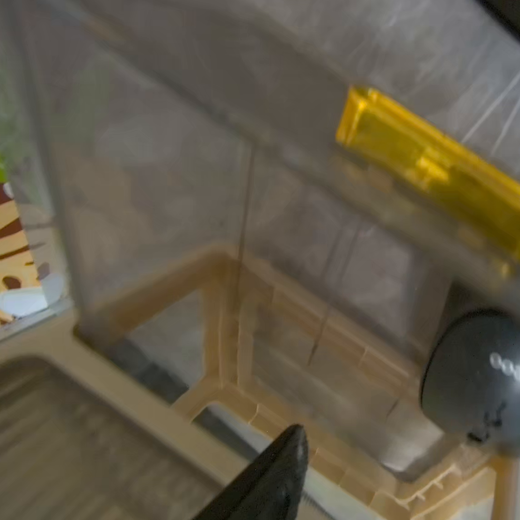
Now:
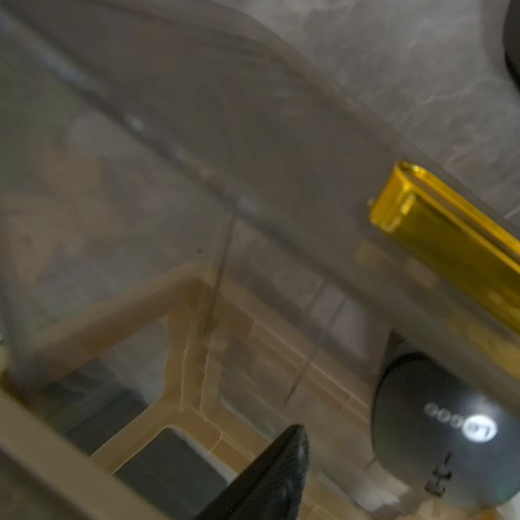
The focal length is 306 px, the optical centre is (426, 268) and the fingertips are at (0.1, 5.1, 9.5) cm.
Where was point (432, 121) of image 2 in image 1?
[397, 42]
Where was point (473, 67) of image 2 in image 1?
out of view
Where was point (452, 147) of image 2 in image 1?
[419, 65]
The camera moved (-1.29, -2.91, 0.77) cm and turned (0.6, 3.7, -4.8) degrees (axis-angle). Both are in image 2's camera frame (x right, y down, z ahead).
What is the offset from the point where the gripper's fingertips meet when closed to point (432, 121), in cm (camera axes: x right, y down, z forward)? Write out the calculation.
Same point in image 1: (397, 42)
Lens distortion: small, but non-square pixels can throw off triangulation
Depth ≈ 10.0 cm
Right of the camera ≈ 0.2 cm
Down from the camera ≈ -4.5 cm
Offset = (right, down, depth) − fingertips = (0.2, -4.5, 10.0) − (0.1, 5.1, 9.5) = (0.1, -9.6, 0.5) cm
Between the fingers? no
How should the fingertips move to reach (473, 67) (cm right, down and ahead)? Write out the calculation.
Same point in image 1: out of view, so can't triangulate
Depth ≈ 9.0 cm
Right of the camera ≈ 1.4 cm
Down from the camera ≈ -5.5 cm
Offset = (right, down, depth) − fingertips = (1.4, -5.5, 9.0) − (0.1, 5.1, 9.5) = (1.3, -10.6, -0.5) cm
Between the fingers? no
